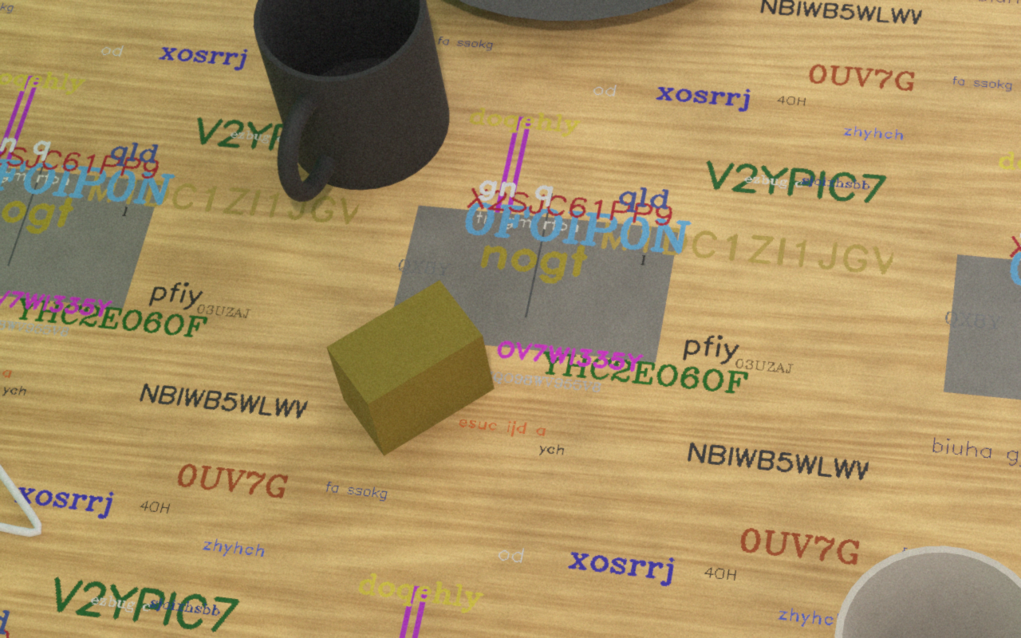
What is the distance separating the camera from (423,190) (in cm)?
119.4

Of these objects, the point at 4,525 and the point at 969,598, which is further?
the point at 4,525

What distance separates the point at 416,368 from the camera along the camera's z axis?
1.080 m

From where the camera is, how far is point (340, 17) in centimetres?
120.8

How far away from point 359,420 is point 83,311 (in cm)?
15.9

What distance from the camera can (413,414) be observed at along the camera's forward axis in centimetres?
110.2

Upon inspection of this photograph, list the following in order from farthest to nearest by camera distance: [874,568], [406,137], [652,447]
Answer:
[406,137], [652,447], [874,568]

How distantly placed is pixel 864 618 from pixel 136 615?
0.336 m

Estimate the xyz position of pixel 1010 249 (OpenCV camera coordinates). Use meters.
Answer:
(0.241, -0.034, 1.138)

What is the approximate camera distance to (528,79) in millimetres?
1224

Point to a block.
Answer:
(411,367)

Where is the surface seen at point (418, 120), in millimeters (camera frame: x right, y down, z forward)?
(-46, -99, 1172)

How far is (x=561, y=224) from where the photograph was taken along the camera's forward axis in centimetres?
117.4

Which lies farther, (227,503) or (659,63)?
(659,63)

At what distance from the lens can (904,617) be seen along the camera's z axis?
99.7 centimetres

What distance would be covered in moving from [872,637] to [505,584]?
17.4 cm

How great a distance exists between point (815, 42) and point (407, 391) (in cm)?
30.1

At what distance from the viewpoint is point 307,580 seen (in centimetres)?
108.3
